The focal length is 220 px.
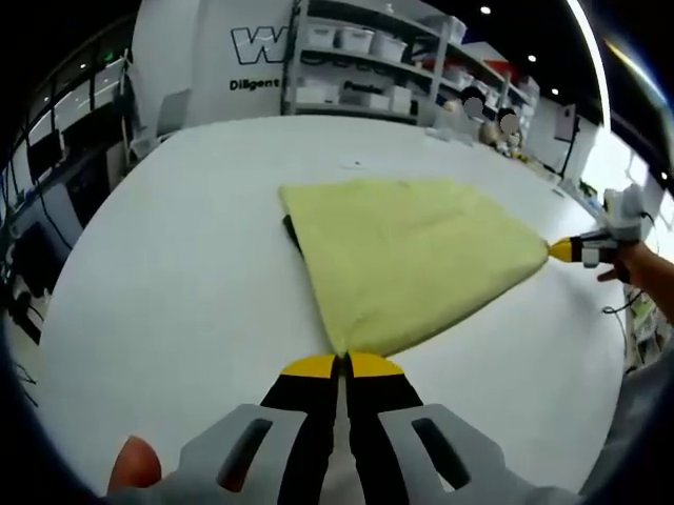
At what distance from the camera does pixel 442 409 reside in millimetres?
54

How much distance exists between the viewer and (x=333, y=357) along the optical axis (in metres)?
0.098

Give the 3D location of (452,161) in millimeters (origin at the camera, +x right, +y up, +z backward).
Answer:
(303, 248, -526)

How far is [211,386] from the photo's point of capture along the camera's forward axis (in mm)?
96

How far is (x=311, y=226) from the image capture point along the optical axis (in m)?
0.209

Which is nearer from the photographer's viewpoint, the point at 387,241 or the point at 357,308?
the point at 357,308

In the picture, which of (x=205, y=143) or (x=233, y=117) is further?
(x=233, y=117)

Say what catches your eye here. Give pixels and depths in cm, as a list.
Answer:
- white table (169, 264): 15.7 cm
- yellow garment (407, 253): 18.4 cm

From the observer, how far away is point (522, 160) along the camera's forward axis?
46.75 inches

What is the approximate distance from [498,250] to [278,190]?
0.279 m

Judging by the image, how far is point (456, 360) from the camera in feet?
0.418

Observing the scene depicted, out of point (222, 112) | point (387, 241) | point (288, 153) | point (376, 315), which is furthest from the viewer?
point (222, 112)

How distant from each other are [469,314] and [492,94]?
139.08 inches

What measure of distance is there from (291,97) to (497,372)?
1992 mm

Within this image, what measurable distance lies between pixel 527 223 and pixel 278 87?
2.508m

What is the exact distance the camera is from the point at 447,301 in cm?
15.3

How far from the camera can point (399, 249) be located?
186 mm

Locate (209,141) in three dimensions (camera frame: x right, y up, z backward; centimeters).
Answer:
(-34.1, 28.3, -45.0)
